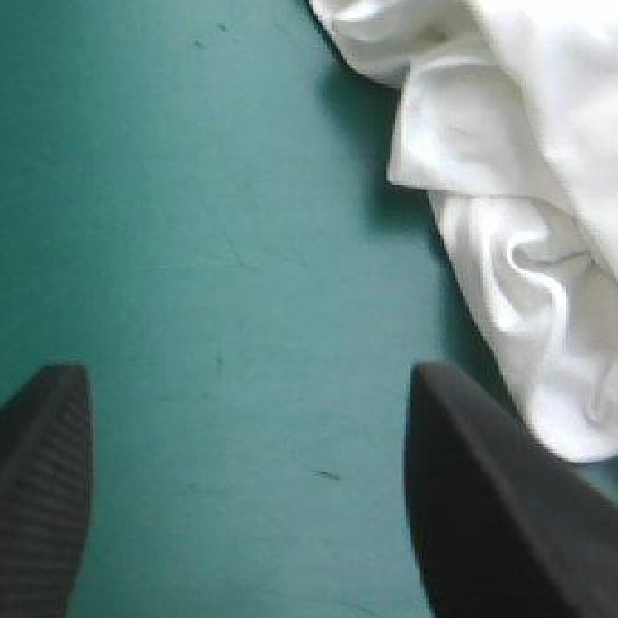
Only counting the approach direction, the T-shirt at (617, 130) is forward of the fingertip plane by 17.2 centimetres.
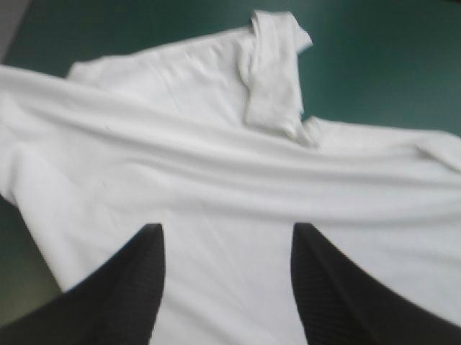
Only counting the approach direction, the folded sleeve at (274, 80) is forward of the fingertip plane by 35.1 centimetres.
